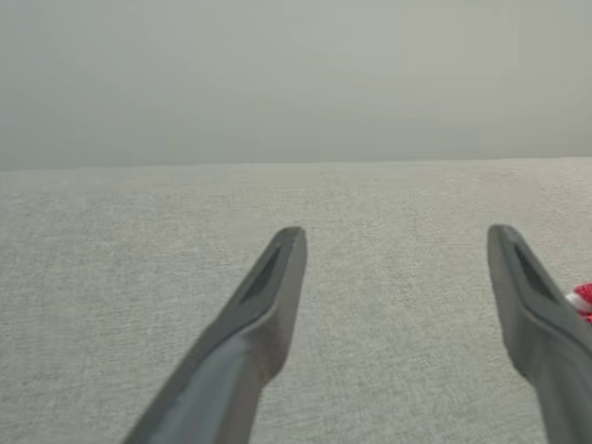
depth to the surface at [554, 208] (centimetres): 38.4
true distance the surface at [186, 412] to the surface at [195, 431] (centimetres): 0.3
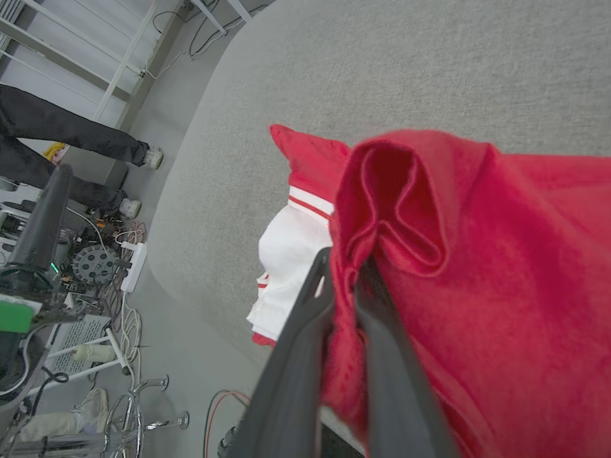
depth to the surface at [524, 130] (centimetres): 16.0
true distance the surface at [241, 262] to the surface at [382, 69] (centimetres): 22.7
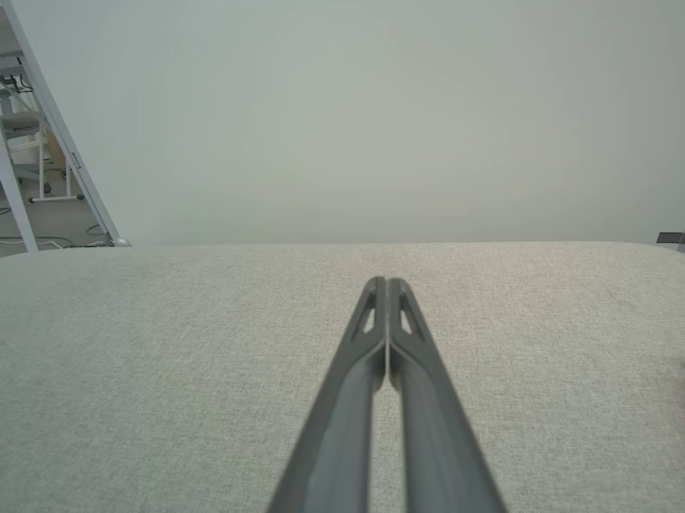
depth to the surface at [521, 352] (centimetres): 26.3
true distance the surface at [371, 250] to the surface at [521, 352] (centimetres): 22.8
